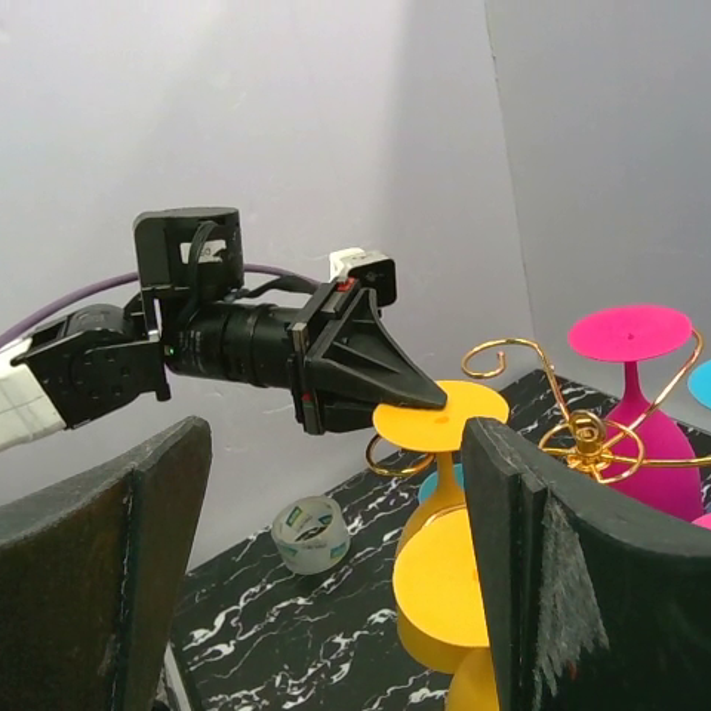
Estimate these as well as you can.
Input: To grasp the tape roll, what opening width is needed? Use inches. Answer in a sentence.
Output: It's about 3.5 inches across.
